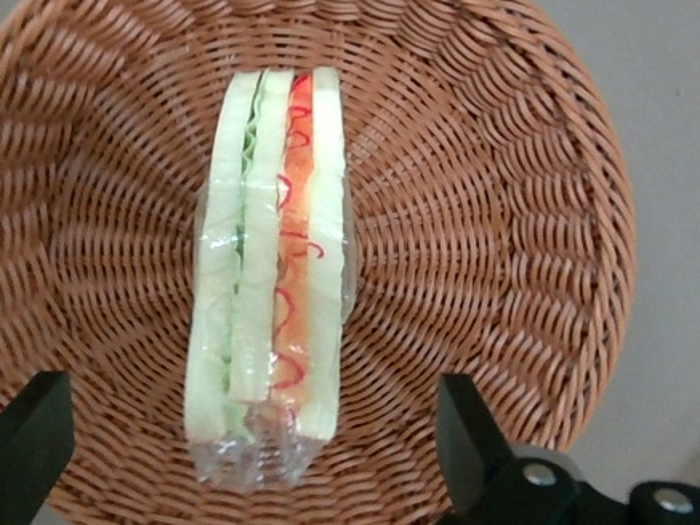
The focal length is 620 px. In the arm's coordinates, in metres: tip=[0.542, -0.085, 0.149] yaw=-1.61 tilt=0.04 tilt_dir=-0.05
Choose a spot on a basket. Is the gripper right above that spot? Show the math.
Basket: at (79, 191)
Where the gripper would land: (265, 340)
Gap right in the image: about -0.093 m
Gap up in the image: about 0.032 m
Image right, in the arm's axes = (cos(yaw), sin(yaw)) = (cos(-1.61), sin(-1.61)) = (-0.039, -0.999)
Image up, in the arm's axes = (-sin(yaw), cos(yaw)) = (0.999, -0.039)
Move = gap right * image right + gap up * image up = -0.093 * (-0.039, -0.999) + 0.032 * (0.999, -0.039) = (0.036, 0.092) m
New position = tip + move = (0.542, -0.085) + (0.036, 0.092) = (0.578, 0.007) m
Length of the move = sqrt(0.036^2 + 0.092^2) = 0.099 m
Lined up (within 0.02 m)? 0.099 >= 0.02, so no
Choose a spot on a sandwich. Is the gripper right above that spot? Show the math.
Sandwich: at (269, 272)
Where the gripper would land: (265, 340)
Gap right in the image: about 0.000 m
Gap up in the image: about 0.017 m
Image right, in the arm's axes = (cos(yaw), sin(yaw)) = (cos(-1.61), sin(-1.61)) = (-0.039, -0.999)
Image up, in the arm's axes = (-sin(yaw), cos(yaw)) = (0.999, -0.039)
Move = gap right * image right + gap up * image up = 0.000 * (-0.039, -0.999) + 0.017 * (0.999, -0.039) = (0.017, -0.001) m
New position = tip + move = (0.542, -0.085) + (0.017, -0.001) = (0.559, -0.086) m
Length of the move = sqrt(0.017^2 + (-0.001)^2) = 0.017 m
Lined up (within 0.02 m)? 0.017 < 0.02, so yes
